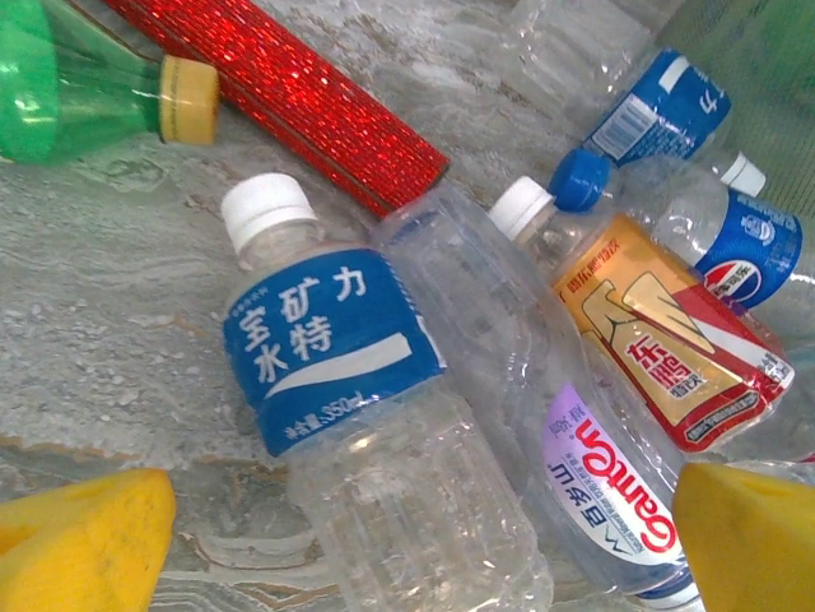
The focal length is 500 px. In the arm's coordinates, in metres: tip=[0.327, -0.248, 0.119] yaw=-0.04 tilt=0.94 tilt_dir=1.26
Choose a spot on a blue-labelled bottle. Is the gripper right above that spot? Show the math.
Blue-labelled bottle: at (403, 491)
Where the gripper would land: (361, 509)
Gap right in the picture ≈ 0.011 m
Gap up in the picture ≈ 0.004 m
Picture right, in the arm's axes = (cos(yaw), sin(yaw)) = (cos(-0.04), sin(-0.04)) = (0.999, -0.040)
Picture up, in the arm's axes = (-sin(yaw), cos(yaw)) = (0.040, 0.999)
Move = gap right · picture right + gap up · picture up = 0.011 · (0.999, -0.040) + 0.004 · (0.040, 0.999) = (0.011, 0.004) m
Target = tip + move = (0.327, -0.248) + (0.011, 0.004) = (0.338, -0.244) m
Distance to move = √(0.011² + 0.004²) = 0.012 m
Lined up (within 0.02 m)? 0.012 < 0.02, so yes
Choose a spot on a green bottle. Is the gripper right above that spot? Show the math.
Green bottle: at (78, 92)
Where the gripper would land: (361, 509)
Gap right in the picture ≈ -0.100 m
Gap up in the picture ≈ 0.124 m
Picture right, in the arm's axes = (cos(yaw), sin(yaw)) = (cos(-0.04), sin(-0.04)) = (0.999, -0.040)
Picture up, in the arm's axes = (-sin(yaw), cos(yaw)) = (0.040, 0.999)
Move = gap right · picture right + gap up · picture up = -0.100 · (0.999, -0.040) + 0.124 · (0.040, 0.999) = (-0.095, 0.128) m
Target = tip + move = (0.327, -0.248) + (-0.095, 0.128) = (0.232, -0.120) m
Distance to move = √((-0.095)² + 0.128²) = 0.159 m
Lined up (within 0.02 m)? 0.159 ≥ 0.02, so no
